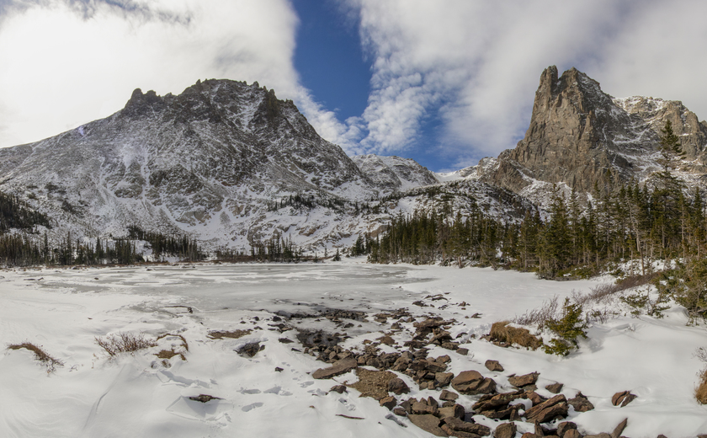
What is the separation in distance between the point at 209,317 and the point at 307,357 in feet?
29.7

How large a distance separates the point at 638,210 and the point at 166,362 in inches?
2114

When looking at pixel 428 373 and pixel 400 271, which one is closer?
pixel 428 373

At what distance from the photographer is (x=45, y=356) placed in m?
8.16

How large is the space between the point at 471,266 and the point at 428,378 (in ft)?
202

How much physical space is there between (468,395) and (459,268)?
58646 millimetres

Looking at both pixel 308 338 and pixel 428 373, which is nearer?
pixel 428 373

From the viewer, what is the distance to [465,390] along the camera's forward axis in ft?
27.7

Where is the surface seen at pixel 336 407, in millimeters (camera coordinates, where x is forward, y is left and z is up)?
(7531, 367, -4047)

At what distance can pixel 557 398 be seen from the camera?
7.47 metres

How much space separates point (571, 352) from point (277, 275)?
2026 inches

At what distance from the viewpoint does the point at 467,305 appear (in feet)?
66.7

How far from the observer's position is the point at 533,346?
35.4 ft

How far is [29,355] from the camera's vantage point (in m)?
8.09

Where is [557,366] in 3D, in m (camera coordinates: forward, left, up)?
(9.30, -5.40, -3.92)

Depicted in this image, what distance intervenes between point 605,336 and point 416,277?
3709 cm

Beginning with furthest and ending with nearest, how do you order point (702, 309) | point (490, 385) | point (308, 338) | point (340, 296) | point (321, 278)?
point (321, 278)
point (340, 296)
point (308, 338)
point (702, 309)
point (490, 385)

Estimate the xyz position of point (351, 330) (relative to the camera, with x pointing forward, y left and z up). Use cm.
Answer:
(1606, 9, -513)

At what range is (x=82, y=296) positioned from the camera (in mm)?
27771

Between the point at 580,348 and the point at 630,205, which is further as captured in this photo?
the point at 630,205

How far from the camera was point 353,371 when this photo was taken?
10178mm

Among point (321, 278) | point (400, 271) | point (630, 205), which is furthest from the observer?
point (400, 271)

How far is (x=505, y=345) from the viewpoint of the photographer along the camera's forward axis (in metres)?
11.4
